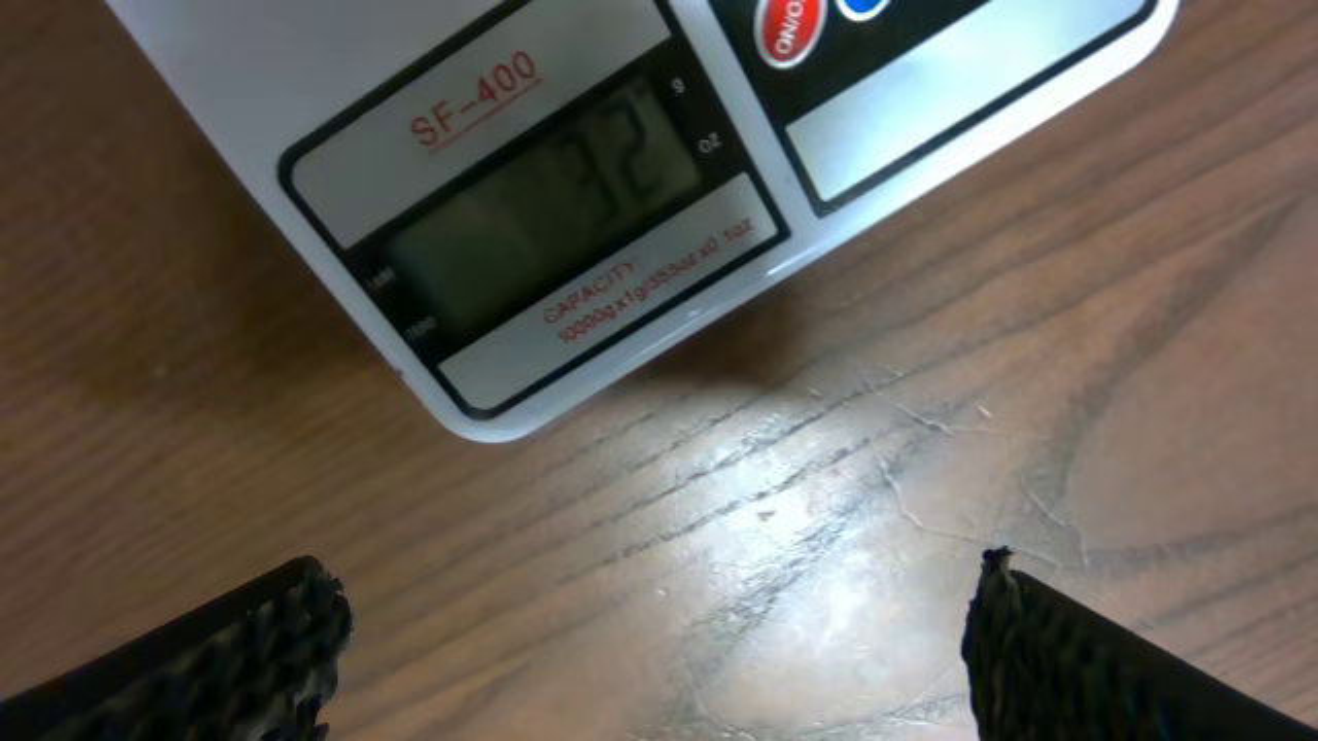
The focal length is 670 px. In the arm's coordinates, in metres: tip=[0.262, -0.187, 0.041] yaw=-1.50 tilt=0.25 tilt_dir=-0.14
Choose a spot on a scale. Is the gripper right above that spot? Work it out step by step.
Scale: pixel (546, 171)
Where the gripper would land: (645, 474)
Offset right in the image: about -0.018 m
Offset up in the image: about 0.062 m
Image right, in the arm's axes = (cos(yaw), sin(yaw)) = (cos(-1.50), sin(-1.50)) = (0.071, -0.997)
Image up, in the arm's axes = (-sin(yaw), cos(yaw)) = (0.997, 0.071)
Move = offset right * image right + offset up * image up = -0.018 * (0.071, -0.997) + 0.062 * (0.997, 0.071) = (0.061, 0.022) m
New position = tip + move = (0.262, -0.187) + (0.061, 0.022) = (0.323, -0.165) m
Distance to move = sqrt(0.061^2 + 0.022^2) = 0.065 m
Lined up (within 0.02 m)? 0.065 >= 0.02, so no
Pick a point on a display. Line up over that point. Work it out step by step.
Display: pixel (519, 233)
Where the gripper would land: (645, 474)
Offset right in the image: about -0.022 m
Offset up in the image: about 0.052 m
Image right, in the arm's axes = (cos(yaw), sin(yaw)) = (cos(-1.50), sin(-1.50)) = (0.071, -0.997)
Image up, in the arm's axes = (-sin(yaw), cos(yaw)) = (0.997, 0.071)
Move = offset right * image right + offset up * image up = -0.022 * (0.071, -0.997) + 0.052 * (0.997, 0.071) = (0.050, 0.026) m
New position = tip + move = (0.262, -0.187) + (0.050, 0.026) = (0.312, -0.161) m
Distance to move = sqrt(0.050^2 + 0.026^2) = 0.056 m
Lined up before the move (within 0.02 m)? 0.056 >= 0.02, so no
